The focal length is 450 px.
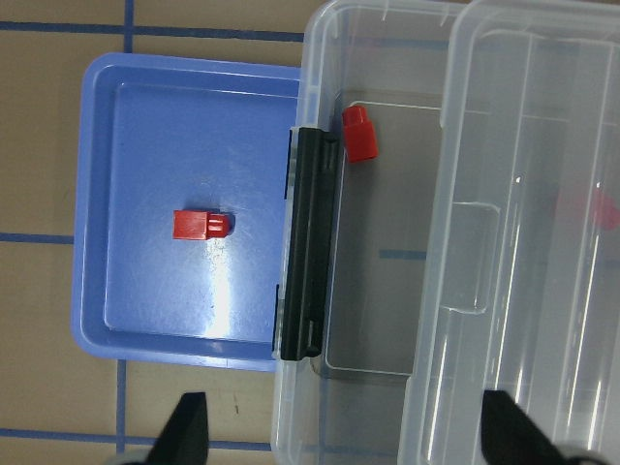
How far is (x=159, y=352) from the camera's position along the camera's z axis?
0.500m

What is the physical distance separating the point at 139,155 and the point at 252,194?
13.5 centimetres

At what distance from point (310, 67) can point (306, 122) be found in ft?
0.139

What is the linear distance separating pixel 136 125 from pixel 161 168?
0.180ft

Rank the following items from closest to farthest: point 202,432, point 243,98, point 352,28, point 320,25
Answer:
1. point 202,432
2. point 320,25
3. point 352,28
4. point 243,98

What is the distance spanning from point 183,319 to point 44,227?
0.632 feet

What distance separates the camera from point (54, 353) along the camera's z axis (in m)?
0.526

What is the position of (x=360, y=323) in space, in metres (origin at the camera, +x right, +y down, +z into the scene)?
(0.054, 0.105, 0.516)

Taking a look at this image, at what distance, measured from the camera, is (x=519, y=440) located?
0.118m

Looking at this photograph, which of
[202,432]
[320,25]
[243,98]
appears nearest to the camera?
[202,432]

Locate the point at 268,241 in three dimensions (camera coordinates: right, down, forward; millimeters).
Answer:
(-52, 11, 512)

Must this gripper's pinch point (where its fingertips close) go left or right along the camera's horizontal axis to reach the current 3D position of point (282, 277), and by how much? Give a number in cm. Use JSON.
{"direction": "left", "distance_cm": 3.7}

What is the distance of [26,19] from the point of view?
0.501 m

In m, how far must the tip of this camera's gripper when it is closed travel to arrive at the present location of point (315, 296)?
0.190

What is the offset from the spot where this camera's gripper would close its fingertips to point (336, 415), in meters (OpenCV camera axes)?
(0.015, 0.156, 0.364)

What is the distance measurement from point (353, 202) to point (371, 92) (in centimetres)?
12.4

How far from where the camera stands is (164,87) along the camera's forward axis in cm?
50.0

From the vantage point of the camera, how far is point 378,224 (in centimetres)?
50.8

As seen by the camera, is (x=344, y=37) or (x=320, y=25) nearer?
(x=320, y=25)

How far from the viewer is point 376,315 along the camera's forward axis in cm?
51.5

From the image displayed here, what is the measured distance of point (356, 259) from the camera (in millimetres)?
511

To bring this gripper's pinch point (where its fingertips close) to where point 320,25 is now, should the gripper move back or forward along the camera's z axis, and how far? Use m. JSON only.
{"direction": "forward", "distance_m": 0.175}

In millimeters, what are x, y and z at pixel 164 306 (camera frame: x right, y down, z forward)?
(-173, 86, 518)

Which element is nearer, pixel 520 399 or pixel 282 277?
pixel 282 277

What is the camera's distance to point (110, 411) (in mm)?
530

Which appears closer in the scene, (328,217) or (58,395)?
(328,217)

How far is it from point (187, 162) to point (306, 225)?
22.8 centimetres
